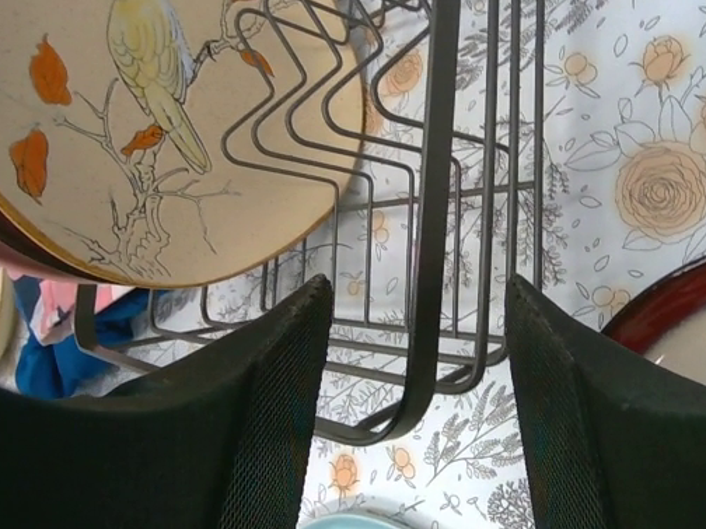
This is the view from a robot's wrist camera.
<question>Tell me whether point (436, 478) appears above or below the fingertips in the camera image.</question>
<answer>Below</answer>
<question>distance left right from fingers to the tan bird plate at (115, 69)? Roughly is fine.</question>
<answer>13 centimetres left</answer>
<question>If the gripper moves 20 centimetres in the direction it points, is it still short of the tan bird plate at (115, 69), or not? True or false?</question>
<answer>False</answer>
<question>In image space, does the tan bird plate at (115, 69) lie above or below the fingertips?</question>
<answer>Above</answer>
